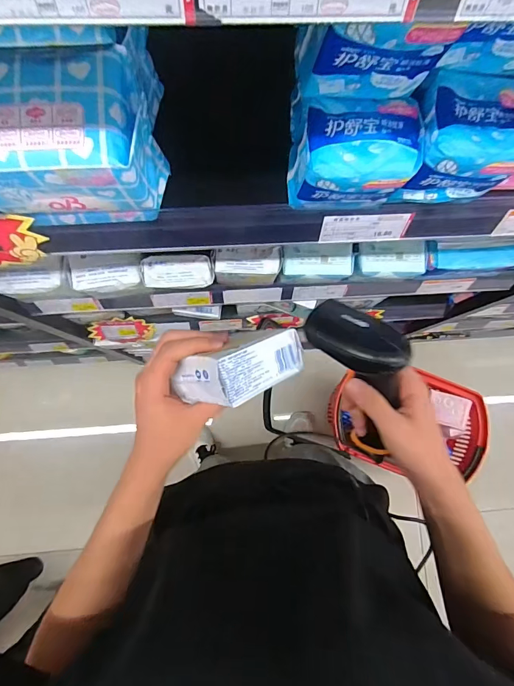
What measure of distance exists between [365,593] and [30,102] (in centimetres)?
46.2

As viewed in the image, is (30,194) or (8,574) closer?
(30,194)

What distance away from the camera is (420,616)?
307mm

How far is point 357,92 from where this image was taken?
0.977 ft

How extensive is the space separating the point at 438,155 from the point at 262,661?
430 millimetres

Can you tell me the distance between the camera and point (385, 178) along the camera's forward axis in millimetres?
312

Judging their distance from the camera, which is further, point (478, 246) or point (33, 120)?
point (478, 246)

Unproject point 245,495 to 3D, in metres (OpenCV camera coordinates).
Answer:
(-0.013, 0.171, 0.424)

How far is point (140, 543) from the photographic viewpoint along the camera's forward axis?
1.238 ft

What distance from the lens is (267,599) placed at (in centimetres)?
32.8

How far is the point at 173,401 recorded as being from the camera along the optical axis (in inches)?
13.83

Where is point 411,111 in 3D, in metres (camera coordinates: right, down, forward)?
(0.125, -0.187, 0.306)

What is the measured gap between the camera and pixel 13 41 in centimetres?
27.7

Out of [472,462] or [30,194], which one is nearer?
[30,194]

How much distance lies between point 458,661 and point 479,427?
109.8 cm

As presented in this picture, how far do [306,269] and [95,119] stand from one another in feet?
1.187

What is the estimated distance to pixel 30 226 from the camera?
368mm

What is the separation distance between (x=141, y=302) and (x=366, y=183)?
44.6 cm

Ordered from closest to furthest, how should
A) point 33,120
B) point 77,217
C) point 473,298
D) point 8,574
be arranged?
point 33,120, point 77,217, point 473,298, point 8,574

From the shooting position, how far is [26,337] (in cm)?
102.8

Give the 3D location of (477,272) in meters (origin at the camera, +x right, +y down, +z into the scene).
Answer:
(0.358, -0.115, 0.616)

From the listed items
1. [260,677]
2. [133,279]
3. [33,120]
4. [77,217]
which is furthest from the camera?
[133,279]

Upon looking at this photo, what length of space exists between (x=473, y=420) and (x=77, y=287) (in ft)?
4.044
